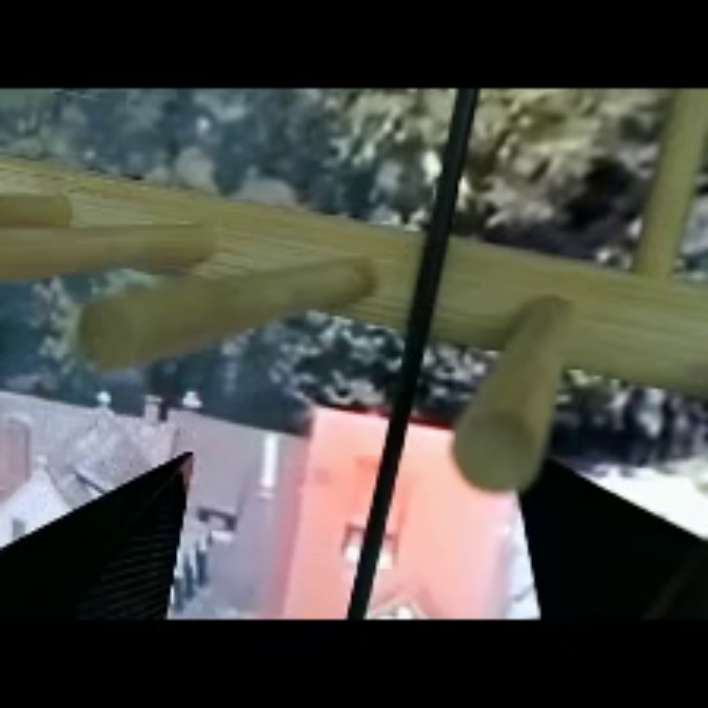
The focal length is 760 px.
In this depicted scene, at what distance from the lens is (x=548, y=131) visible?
160mm

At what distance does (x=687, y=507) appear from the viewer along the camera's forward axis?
0.162m
